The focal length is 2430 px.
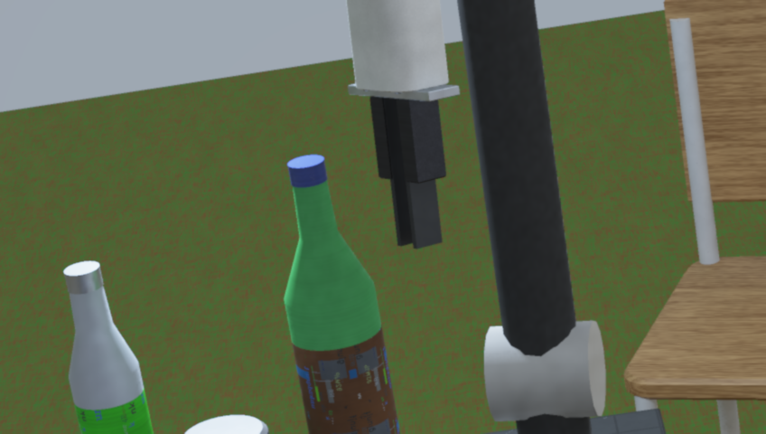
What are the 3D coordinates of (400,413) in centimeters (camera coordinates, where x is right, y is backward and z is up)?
(3.1, -426.1, -34.4)

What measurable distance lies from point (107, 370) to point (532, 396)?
0.37m

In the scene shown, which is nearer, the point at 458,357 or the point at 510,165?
the point at 510,165

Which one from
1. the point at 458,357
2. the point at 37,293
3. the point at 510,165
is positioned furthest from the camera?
the point at 37,293

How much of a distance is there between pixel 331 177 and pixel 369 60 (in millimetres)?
4016

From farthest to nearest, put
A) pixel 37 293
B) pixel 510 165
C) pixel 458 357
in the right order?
pixel 37 293, pixel 458 357, pixel 510 165

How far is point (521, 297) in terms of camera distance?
1888mm

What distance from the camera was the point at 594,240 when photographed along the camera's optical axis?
16.097 feet

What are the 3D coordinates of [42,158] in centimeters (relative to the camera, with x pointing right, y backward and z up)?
(-84.8, -604.8, 14.5)

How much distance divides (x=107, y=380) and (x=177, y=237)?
10.848 feet

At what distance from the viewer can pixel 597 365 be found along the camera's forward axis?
192.6cm

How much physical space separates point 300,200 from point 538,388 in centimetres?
25.1

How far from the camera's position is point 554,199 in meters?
1.88

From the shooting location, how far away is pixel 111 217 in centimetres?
552.9

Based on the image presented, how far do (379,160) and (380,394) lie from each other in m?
0.49

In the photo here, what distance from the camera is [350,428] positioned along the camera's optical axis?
201.1 cm

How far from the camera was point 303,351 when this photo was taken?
2.00 meters

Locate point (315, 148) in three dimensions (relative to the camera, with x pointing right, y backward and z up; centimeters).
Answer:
(-16.0, -576.8, 16.2)

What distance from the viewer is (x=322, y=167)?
1966mm

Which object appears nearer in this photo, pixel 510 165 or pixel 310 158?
pixel 510 165

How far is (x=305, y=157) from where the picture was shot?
6.503ft

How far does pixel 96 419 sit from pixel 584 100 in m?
3.84

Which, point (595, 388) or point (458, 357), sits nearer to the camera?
point (595, 388)
